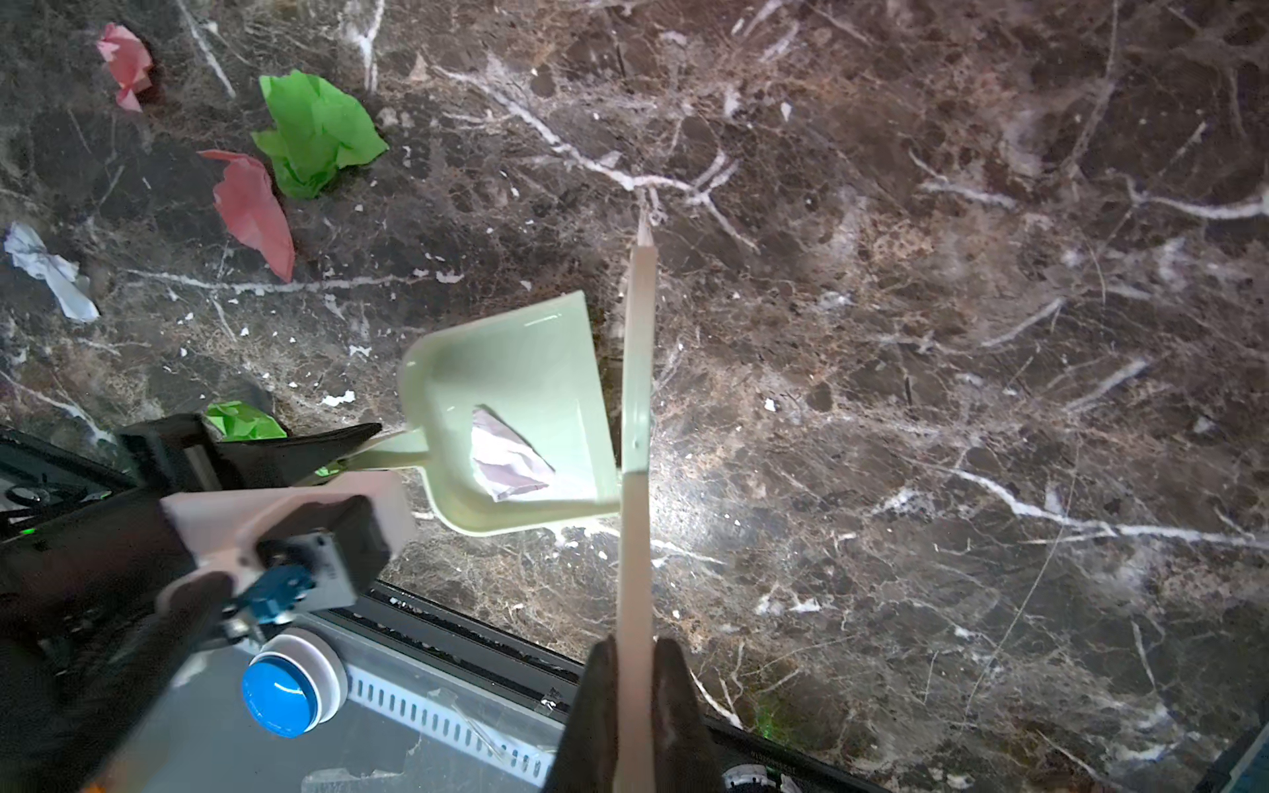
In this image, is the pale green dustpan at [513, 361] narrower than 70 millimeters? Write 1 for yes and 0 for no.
0
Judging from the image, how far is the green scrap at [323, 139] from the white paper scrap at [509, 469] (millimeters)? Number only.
241
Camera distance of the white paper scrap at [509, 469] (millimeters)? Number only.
299
